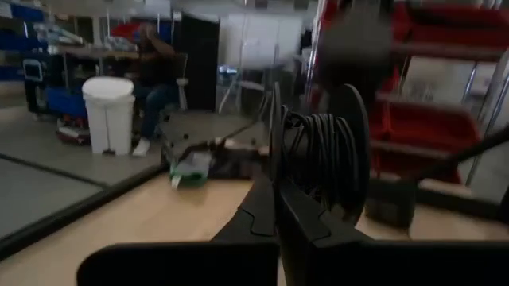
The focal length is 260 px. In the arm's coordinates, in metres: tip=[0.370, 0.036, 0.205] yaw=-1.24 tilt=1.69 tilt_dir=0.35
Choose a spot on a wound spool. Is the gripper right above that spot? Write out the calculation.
Wound spool: pixel (322, 155)
Where the gripper would land: (279, 189)
Error right in the image ≈ 0.018 m
Error up in the image ≈ 0.013 m
Image right, in the arm's axes = (cos(yaw), sin(yaw)) = (cos(-1.24), sin(-1.24)) = (0.325, -0.946)
Image up, in the arm's axes = (-sin(yaw), cos(yaw)) = (0.946, 0.325)
Move = error right * image right + error up * image up = 0.018 * (0.325, -0.946) + 0.013 * (0.946, 0.325) = (0.018, -0.013) m
Goal = tip + move = (0.370, 0.036) + (0.018, -0.013) = (0.388, 0.023) m
Distance to move = sqrt(0.018^2 + (-0.013)^2) = 0.022 m
Lined up (within 0.02 m)? 0.022 >= 0.02, so no
